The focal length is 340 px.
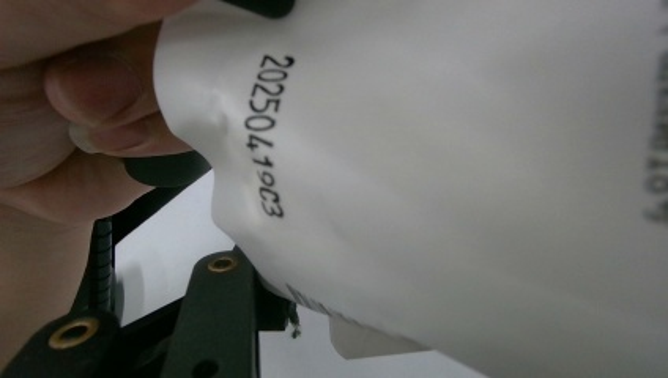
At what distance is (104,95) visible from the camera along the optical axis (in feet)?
0.261

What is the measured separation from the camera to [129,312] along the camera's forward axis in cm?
29.9

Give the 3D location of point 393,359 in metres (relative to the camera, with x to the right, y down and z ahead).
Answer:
(0.030, 0.085, 0.169)

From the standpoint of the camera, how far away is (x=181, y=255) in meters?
0.320

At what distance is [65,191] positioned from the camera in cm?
10.9

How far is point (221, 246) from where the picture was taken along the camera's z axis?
0.300 meters

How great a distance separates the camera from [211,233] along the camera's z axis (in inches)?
12.65

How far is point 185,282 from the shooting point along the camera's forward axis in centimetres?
29.1

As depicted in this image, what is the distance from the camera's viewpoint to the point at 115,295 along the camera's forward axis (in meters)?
0.332

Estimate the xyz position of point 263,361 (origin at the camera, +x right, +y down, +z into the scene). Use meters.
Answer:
(-0.041, 0.103, 0.203)

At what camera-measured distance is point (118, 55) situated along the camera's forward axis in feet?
0.262
